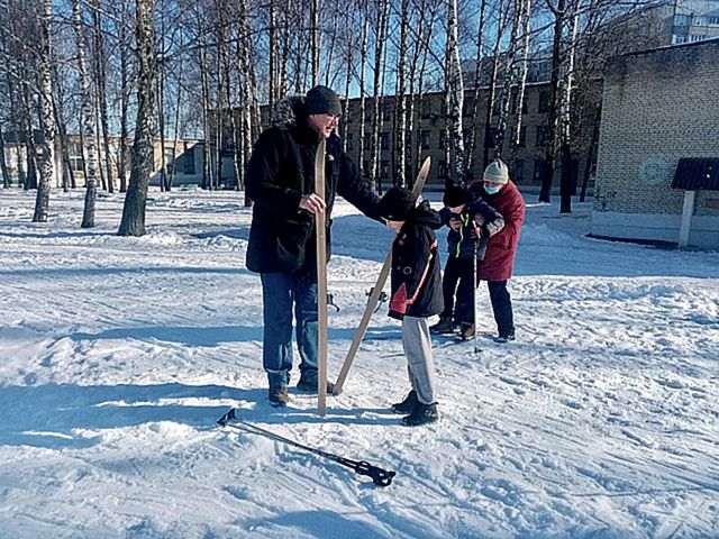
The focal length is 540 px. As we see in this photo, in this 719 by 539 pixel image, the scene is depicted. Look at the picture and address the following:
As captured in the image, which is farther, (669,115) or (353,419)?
(669,115)

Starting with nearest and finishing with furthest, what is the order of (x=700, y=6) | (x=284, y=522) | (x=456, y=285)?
1. (x=284, y=522)
2. (x=456, y=285)
3. (x=700, y=6)

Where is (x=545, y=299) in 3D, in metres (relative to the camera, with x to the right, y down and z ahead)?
(2.38, 0.38, 6.87)

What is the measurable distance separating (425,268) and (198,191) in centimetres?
3300

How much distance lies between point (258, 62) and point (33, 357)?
2429cm

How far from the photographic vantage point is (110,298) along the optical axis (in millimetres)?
6305

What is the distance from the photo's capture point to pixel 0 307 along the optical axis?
18.9 feet

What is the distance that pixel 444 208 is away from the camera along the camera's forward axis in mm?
4742

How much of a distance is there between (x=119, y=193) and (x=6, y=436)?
32.6m

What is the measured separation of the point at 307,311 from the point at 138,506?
151 cm

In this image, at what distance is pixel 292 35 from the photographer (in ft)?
70.2

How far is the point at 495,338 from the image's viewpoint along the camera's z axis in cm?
510

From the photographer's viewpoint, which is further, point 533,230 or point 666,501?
point 533,230

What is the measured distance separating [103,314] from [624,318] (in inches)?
220

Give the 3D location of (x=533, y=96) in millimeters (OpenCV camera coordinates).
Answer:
(14017, -14017, 43250)

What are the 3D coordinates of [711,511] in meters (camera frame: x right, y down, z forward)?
(1.65, 1.13, 2.51)

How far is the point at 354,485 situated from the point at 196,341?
8.62 feet

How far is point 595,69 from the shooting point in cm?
2806

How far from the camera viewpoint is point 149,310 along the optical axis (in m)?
5.79

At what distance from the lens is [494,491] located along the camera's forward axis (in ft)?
8.62

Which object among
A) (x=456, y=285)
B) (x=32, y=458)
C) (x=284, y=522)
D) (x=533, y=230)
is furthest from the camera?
(x=533, y=230)

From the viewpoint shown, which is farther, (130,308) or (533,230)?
(533,230)

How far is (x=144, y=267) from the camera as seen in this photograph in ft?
26.8
